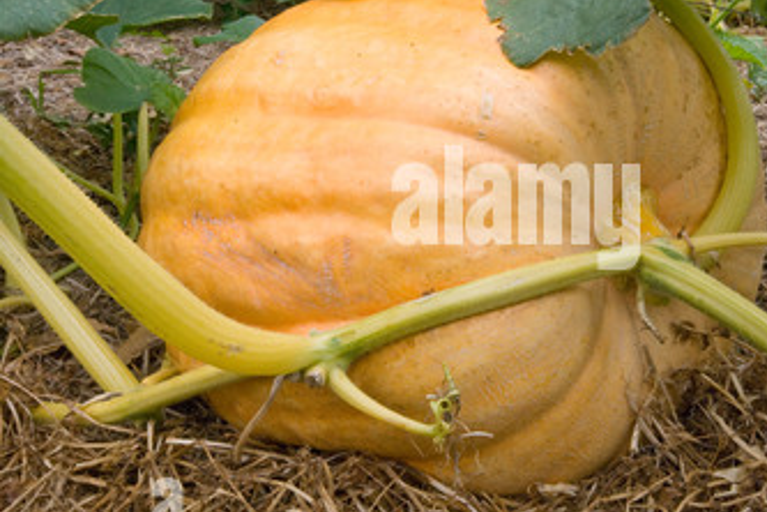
Could you work out the distance between the green vine stem near (733, 116) and the green pumpkin leaf near (574, 1)?
=> around 0.24 meters
